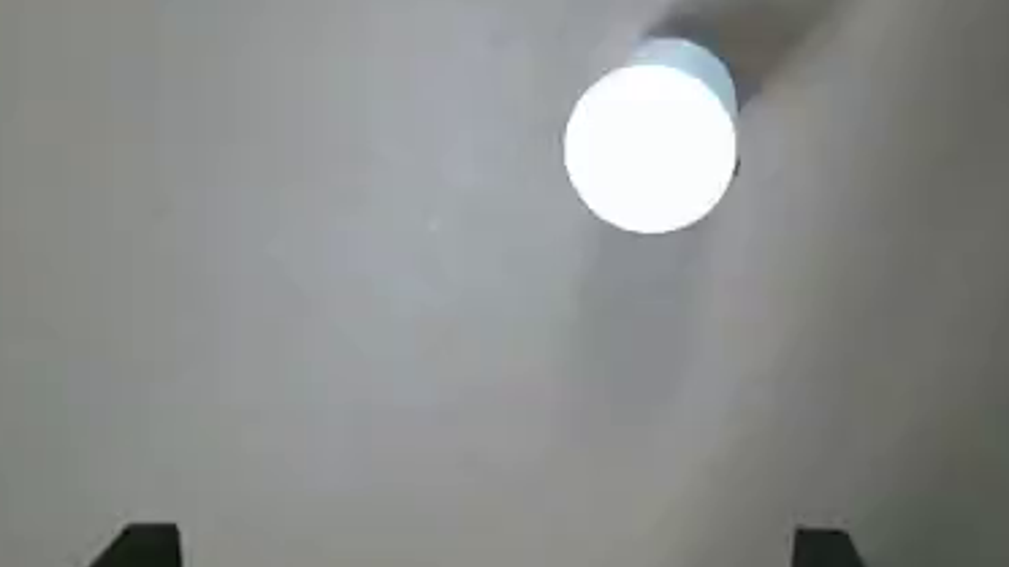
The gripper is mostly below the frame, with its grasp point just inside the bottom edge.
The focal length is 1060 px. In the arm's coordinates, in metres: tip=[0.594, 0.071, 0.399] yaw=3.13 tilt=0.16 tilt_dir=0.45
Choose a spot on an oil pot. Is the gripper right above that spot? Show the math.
Oil pot: at (652, 142)
Where the gripper would land: (627, 221)
Gap right in the image ≈ 0.009 m
Gap up in the image ≈ 0.028 m
Image right, in the arm's axes = (cos(yaw), sin(yaw)) = (cos(3.13), sin(3.13)) = (-1.000, 0.012)
Image up, in the arm's axes = (-sin(yaw), cos(yaw)) = (-0.012, -1.000)
Move = gap right × image right + gap up × image up = 0.009 × (-1.000, 0.012) + 0.028 × (-0.012, -1.000) = (-0.009, -0.028) m
Target = tip + move = (0.594, 0.071) + (-0.009, -0.028) = (0.585, 0.043) m
Length of the move = √((-0.009)² + (-0.028)²) = 0.029 m
Lined up (within 0.02 m)? 0.029 ≥ 0.02, so no
